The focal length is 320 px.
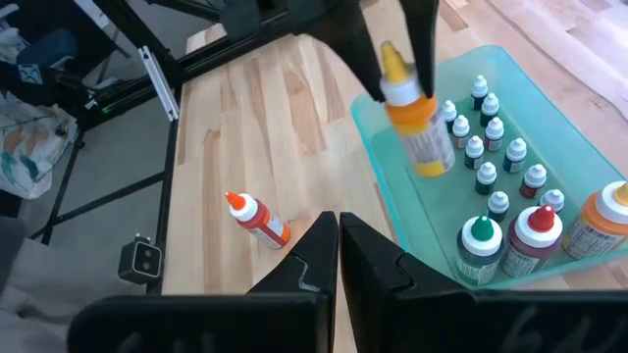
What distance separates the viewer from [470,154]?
0.352m

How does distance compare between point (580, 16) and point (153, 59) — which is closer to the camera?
point (580, 16)

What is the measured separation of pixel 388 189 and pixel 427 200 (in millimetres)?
47

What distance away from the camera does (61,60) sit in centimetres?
222.8

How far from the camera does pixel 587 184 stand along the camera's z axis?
317 mm

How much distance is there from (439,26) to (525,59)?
14.7cm

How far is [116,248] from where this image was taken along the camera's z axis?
5.712 ft

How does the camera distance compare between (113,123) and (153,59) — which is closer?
(153,59)

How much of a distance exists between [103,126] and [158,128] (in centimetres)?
66.5

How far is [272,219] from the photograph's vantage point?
1.208ft

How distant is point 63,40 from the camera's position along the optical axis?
2279 mm

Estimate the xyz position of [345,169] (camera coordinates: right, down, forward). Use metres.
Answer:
(0.045, -0.007, 0.434)

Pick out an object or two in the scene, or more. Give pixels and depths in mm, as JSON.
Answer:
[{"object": "teal tray", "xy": [579, 147], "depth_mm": 297}, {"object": "orange bottle", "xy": [257, 219], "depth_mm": 347}]

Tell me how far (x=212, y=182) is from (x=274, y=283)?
47.5 centimetres

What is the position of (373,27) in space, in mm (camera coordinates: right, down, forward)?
(109, -263, 572)

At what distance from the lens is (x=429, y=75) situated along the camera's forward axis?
0.194 meters

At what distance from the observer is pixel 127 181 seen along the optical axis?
202.1 cm
